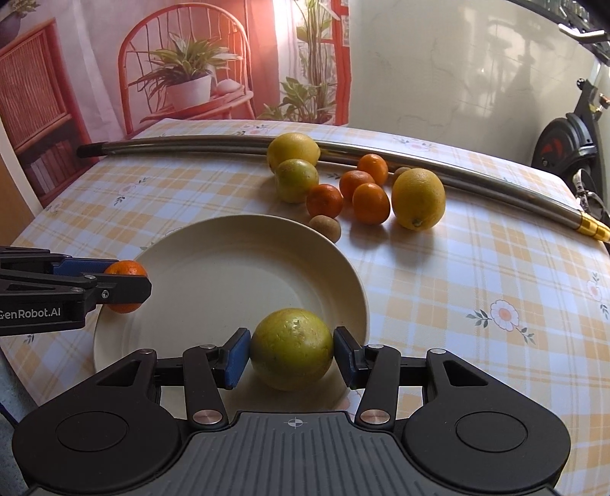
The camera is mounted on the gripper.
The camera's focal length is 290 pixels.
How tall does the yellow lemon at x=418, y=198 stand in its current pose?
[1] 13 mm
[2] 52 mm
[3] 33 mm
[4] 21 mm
2
